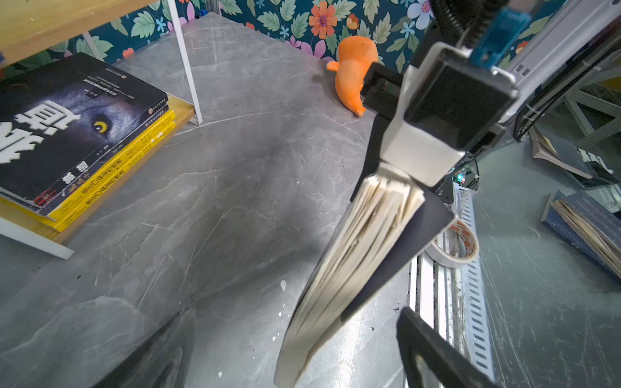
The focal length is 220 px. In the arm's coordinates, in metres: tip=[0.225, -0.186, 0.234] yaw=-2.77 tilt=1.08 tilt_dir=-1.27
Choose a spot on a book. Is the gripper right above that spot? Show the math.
Book: pixel (76, 104)
Going straight down, the gripper lands at: (285, 332)
Offset right in the picture ≈ -0.281 m
Offset up in the picture ≈ 0.252 m
Picture right, in the arm's axes = (cos(yaw), sin(yaw)) = (cos(-2.77), sin(-2.77)) = (-0.932, -0.363)
Picture up, in the arm's axes = (-sin(yaw), cos(yaw)) = (0.363, -0.932)
Move = offset right × picture right + offset up × picture up = -0.281 × (-0.932, -0.363) + 0.252 × (0.363, -0.932) = (0.353, -0.133) m
Goal = tip + move = (0.225, -0.186) + (0.353, -0.133) = (0.578, -0.319) m
Distance to move = √(0.353² + (-0.133)²) = 0.377 m
Lined up (within 0.02 m)? 0.377 ≥ 0.02, so no
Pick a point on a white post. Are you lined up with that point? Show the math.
White post: pixel (199, 119)
Going straight down, the gripper lands at: (285, 332)
Offset right in the picture ≈ -0.163 m
Offset up in the picture ≈ 0.352 m
Picture right, in the arm's axes = (cos(yaw), sin(yaw)) = (cos(-2.77), sin(-2.77)) = (-0.932, -0.363)
Picture up, in the arm's axes = (-sin(yaw), cos(yaw)) = (0.363, -0.932)
Move = offset right × picture right + offset up × picture up = -0.163 × (-0.932, -0.363) + 0.352 × (0.363, -0.932) = (0.280, -0.269) m
Goal = tip + move = (0.225, -0.186) + (0.280, -0.269) = (0.505, -0.455) m
Distance to move = √(0.280² + (-0.269)²) = 0.388 m
Lined up (within 0.02 m)? 0.388 ≥ 0.02, so no
